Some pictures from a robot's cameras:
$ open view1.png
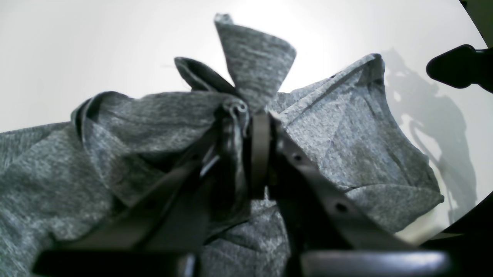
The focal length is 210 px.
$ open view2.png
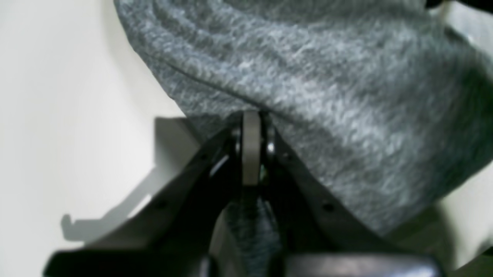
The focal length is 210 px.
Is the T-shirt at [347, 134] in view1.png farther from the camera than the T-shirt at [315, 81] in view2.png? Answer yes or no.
yes
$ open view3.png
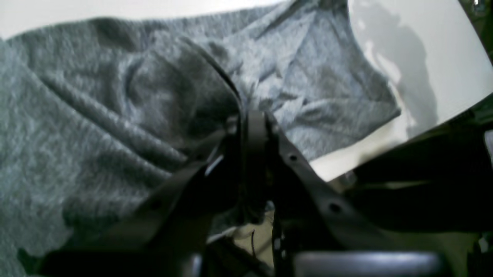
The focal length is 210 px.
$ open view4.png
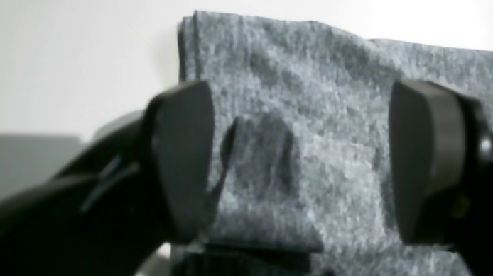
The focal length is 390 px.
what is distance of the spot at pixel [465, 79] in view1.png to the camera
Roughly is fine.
221 mm
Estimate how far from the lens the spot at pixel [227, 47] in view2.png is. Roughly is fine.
127 mm
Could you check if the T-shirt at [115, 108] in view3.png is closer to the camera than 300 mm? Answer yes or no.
yes
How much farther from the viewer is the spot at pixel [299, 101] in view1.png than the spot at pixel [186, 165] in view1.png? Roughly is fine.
165 mm
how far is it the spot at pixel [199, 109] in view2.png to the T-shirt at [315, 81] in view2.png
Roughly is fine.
74 mm
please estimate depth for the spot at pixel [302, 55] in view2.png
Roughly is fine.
130 mm
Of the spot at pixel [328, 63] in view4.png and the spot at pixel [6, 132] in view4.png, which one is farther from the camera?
the spot at pixel [328, 63] in view4.png
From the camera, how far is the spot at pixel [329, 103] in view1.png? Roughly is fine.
261 mm
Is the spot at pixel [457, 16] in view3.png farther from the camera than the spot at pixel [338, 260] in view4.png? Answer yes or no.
yes
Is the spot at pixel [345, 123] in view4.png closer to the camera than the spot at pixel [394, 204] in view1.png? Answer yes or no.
yes
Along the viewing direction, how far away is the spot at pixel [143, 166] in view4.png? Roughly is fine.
84 mm
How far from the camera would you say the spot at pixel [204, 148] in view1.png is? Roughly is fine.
91 mm
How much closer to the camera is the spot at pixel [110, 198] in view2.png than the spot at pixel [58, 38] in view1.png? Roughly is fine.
76 mm
